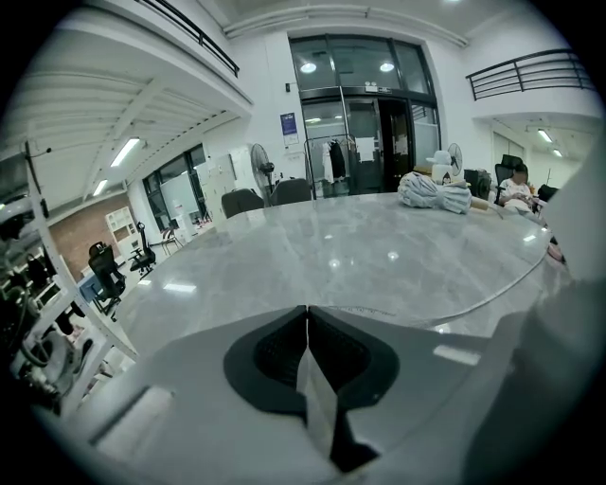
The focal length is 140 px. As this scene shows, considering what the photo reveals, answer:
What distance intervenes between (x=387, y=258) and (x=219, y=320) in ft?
0.763

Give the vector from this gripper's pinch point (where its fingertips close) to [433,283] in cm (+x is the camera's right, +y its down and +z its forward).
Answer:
(14.1, -0.1, 1.8)

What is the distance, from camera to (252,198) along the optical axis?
52.27 inches

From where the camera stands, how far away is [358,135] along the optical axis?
2704 mm

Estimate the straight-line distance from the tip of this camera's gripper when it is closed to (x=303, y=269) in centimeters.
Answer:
9.2

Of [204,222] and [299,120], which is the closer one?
[299,120]

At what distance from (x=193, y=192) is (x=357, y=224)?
4.628m

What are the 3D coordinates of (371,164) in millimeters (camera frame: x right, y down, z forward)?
(1567, -1756, 2965)

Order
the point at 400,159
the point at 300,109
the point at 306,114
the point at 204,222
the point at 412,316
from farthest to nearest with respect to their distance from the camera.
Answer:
the point at 204,222 → the point at 400,159 → the point at 306,114 → the point at 300,109 → the point at 412,316

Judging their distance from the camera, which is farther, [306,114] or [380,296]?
[306,114]

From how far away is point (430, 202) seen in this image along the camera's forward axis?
330 millimetres

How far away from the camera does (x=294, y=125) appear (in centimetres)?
246.1

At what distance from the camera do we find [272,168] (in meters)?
2.066

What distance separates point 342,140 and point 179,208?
4.555 metres

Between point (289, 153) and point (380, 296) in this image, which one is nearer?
point (380, 296)

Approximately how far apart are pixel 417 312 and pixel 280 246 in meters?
0.237

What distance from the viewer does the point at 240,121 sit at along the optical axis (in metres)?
2.397

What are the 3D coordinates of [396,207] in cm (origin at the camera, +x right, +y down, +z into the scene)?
(27.6, -9.3, 38.4)

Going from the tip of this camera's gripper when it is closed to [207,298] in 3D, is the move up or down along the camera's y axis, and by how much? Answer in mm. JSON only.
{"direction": "down", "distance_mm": 30}

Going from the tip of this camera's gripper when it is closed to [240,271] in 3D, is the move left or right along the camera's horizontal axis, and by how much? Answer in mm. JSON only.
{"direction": "left", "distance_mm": 113}

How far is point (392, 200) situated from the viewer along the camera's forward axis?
1.526 feet

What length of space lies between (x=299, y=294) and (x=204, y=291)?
0.146 m

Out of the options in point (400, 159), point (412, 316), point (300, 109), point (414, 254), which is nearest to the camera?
point (412, 316)

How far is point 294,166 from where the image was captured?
2830 millimetres

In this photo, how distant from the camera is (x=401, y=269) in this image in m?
0.163

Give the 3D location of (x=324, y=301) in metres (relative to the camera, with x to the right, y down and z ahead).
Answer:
(0.020, 0.067, 0.143)

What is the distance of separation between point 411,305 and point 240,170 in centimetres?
321.6
